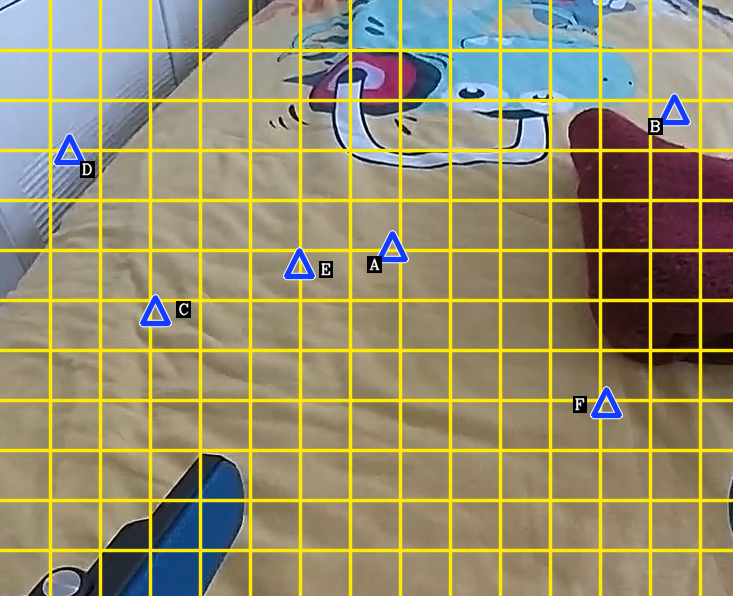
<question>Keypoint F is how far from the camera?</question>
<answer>~12.1 inches</answer>
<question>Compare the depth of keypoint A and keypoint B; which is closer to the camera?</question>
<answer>keypoint A</answer>
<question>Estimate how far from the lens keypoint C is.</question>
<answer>~17.1 inches</answer>
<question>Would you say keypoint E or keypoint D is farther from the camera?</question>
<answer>keypoint D</answer>
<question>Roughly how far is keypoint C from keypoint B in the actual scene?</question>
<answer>~22.9 inches</answer>
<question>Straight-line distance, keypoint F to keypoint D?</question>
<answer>~40.3 inches</answer>
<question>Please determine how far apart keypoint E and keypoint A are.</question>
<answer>~2.8 inches</answer>
